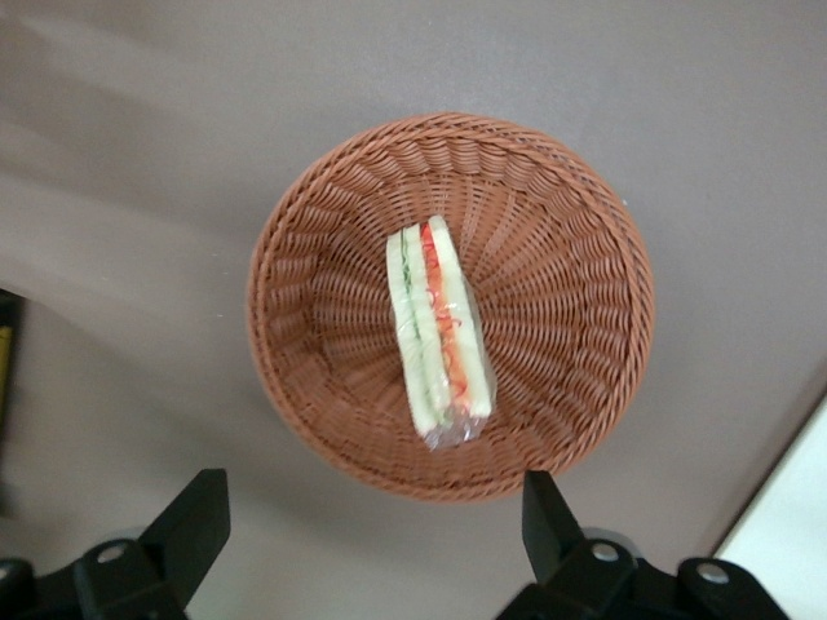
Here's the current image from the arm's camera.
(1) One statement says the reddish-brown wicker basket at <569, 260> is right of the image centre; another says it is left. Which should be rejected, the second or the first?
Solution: The second.
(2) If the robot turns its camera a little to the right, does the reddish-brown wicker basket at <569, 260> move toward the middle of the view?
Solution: Yes.
